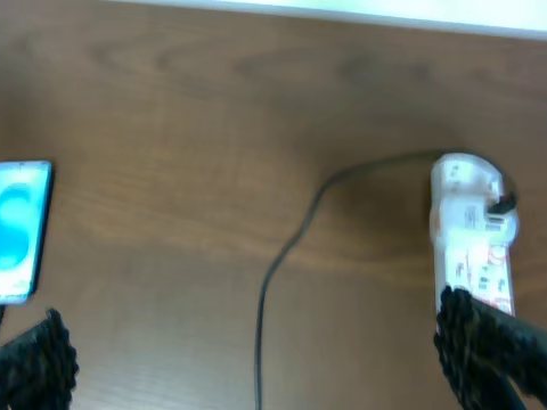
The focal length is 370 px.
**What is the lateral distance, with direction, from the gripper tips to the phone?**
10.2 inches left

**The phone — depth?**
16.2 inches

